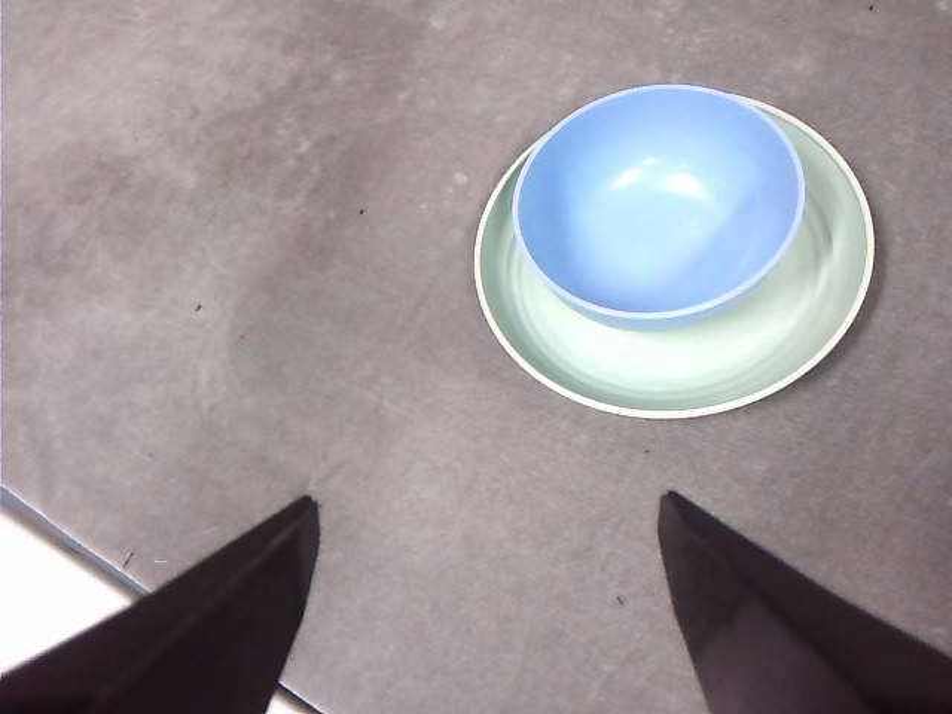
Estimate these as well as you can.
Sorting the image centre and the plate at (x=699, y=359) by x ascending, which comes first, the centre or the object?
Options: the object | the centre
Answer: the centre
Turning the photo upside down by flipping it top to bottom, on which side would the plate at (x=699, y=359) appear, left or right?
Options: left | right
Answer: right
Would nudging the camera leftward bring the bowl at (x=658, y=201) closer to the middle of the view?
Options: yes | no
Answer: no
